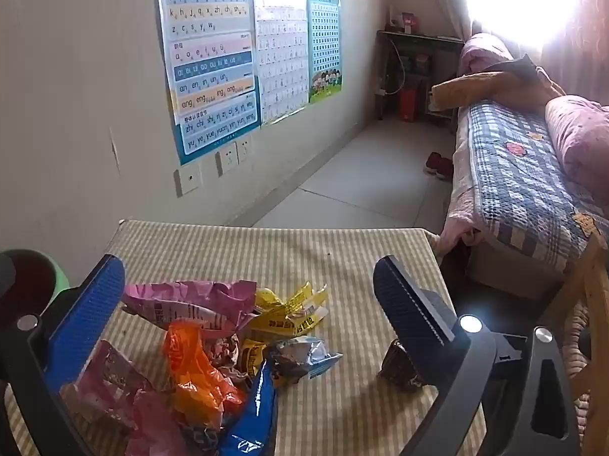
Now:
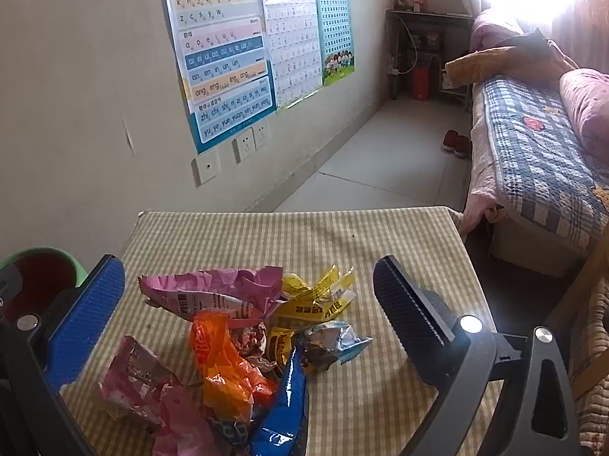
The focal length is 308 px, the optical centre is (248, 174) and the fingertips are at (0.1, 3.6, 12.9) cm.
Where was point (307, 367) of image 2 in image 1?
[278, 379]
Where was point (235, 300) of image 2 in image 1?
[209, 312]
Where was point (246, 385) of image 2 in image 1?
[216, 393]
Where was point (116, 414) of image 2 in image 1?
[90, 417]
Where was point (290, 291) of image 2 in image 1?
[263, 305]
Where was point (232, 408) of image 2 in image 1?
[203, 415]
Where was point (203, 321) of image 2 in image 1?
[177, 330]
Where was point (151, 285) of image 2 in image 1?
[128, 293]
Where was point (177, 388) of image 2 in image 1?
[150, 394]
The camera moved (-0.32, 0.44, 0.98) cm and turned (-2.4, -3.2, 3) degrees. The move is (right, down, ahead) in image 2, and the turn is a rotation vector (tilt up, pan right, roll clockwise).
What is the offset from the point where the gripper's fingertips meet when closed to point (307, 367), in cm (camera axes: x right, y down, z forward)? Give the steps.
In image 1: (278, 379)
Lens distortion: too large to triangulate
Depth: about 26.0 cm
Right of the camera: about 5.9 cm
Down from the camera: about 19.3 cm
From the fingertips = (right, down, depth) - fingertips = (5.9, 19.3, 26.0) - (0.1, 3.6, 12.9) = (5.8, 15.7, 13.1) cm
Is that point where the fingertips would close? no
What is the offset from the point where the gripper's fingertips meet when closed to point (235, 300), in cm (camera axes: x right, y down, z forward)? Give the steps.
In image 1: (209, 312)
Lens distortion: small
Corrected for the turn = (209, 312) rotated by (2.4, 3.2, -3) degrees = (234, 298)
Parallax in y = 298 - 300 = -2 px, too small to triangulate
Depth: about 25.7 cm
Right of the camera: about -1.2 cm
Down from the camera: about 11.2 cm
From the fingertips = (right, down, depth) - fingertips = (-1.2, 11.2, 25.7) - (0.1, 3.6, 12.9) = (-1.3, 7.6, 12.8) cm
Is that point where the fingertips would close? no
